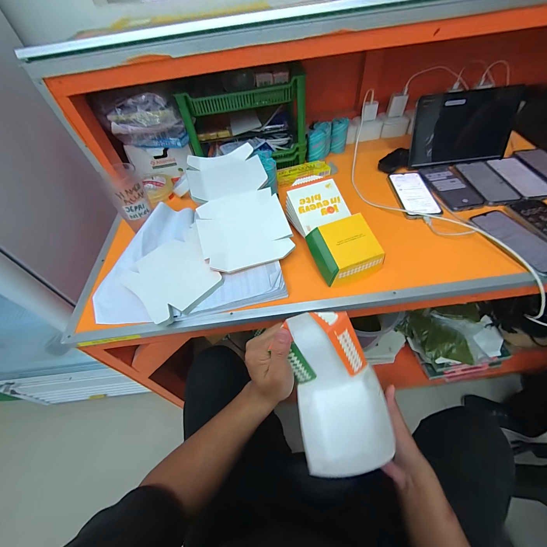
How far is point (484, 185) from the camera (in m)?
0.611
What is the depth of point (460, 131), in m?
0.625
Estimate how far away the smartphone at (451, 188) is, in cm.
61.2
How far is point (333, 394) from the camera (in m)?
0.292
